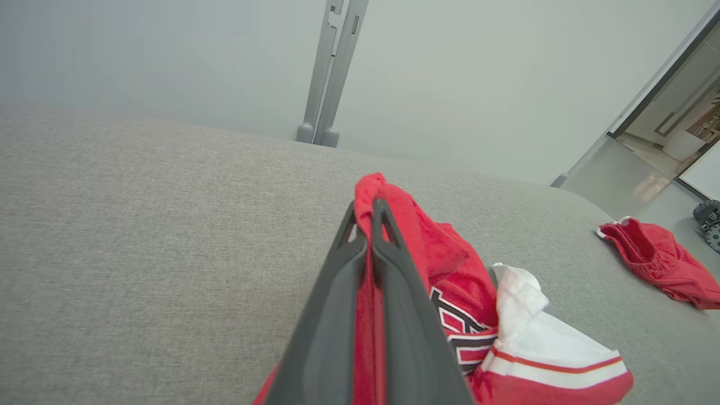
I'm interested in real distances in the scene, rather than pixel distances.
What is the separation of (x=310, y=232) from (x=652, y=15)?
108.4 centimetres

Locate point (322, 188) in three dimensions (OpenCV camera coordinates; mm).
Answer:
(-41, -6, 309)

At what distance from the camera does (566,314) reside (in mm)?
276

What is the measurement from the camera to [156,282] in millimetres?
182

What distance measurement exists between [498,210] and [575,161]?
0.890 metres

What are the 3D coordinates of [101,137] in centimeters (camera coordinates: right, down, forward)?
(-26.8, -5.8, 27.5)

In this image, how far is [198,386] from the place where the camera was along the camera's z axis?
0.150 meters

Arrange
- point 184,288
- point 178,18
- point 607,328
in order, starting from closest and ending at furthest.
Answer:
point 184,288 < point 607,328 < point 178,18

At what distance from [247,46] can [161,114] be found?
0.819 feet

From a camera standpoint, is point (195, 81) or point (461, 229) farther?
point (195, 81)

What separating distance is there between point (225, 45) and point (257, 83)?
93mm

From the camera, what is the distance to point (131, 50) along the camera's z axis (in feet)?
1.676

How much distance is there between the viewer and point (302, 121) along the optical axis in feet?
2.262

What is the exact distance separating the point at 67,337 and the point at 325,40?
599 mm

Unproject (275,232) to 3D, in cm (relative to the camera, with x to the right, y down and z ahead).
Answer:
(-7.4, 3.4, 24.3)

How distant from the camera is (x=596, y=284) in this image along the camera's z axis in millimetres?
334

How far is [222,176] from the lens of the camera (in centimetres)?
27.8

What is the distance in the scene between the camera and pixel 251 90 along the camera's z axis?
0.612 m

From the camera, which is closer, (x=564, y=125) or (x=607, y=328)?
(x=607, y=328)

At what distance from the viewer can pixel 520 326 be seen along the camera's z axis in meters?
0.190

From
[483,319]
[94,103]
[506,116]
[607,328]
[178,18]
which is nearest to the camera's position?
[483,319]

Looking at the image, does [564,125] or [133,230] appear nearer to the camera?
[133,230]

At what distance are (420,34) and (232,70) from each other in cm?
41.6
